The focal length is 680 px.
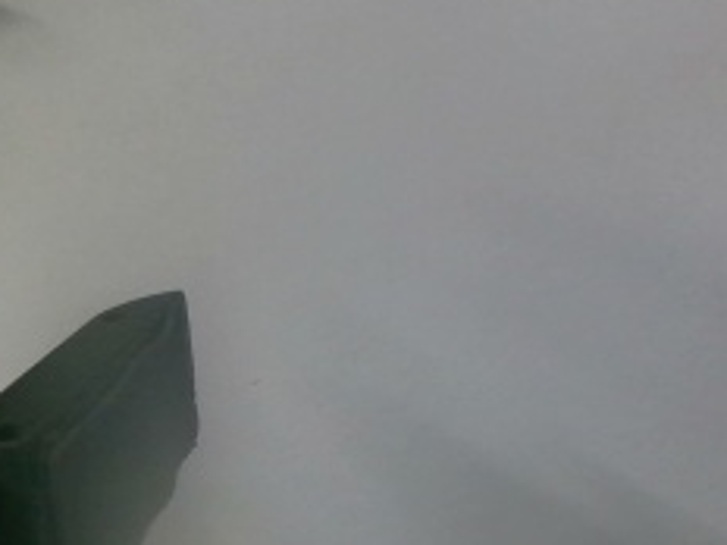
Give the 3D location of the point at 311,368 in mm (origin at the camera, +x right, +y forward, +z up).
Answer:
(-12, 164, -23)

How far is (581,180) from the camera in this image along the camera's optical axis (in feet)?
0.601

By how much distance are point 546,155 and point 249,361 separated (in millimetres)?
100

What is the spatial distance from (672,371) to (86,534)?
12.0 centimetres

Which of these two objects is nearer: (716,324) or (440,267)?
(716,324)

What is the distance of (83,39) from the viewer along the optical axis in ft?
0.941

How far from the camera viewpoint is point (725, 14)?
218 mm

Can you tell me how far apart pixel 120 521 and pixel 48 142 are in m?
0.200

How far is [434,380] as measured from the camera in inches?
6.07

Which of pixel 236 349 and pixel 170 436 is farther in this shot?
pixel 236 349

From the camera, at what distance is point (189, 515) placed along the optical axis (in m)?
0.147

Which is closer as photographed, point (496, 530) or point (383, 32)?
point (496, 530)

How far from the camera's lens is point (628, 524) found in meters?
0.126

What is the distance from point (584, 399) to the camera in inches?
5.64

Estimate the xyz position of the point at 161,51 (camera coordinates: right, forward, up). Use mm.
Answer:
(-77, 269, 85)

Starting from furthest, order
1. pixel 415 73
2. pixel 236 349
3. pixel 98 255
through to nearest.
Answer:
pixel 415 73
pixel 98 255
pixel 236 349

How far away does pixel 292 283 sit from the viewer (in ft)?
0.594

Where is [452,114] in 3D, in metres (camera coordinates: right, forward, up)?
(0.028, 0.211, 0.049)

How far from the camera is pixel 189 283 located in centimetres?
18.9

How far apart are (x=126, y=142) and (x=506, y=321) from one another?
146 mm

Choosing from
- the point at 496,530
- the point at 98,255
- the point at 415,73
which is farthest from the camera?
the point at 415,73

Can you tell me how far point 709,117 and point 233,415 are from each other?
0.154 metres

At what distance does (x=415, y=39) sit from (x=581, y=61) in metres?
0.060
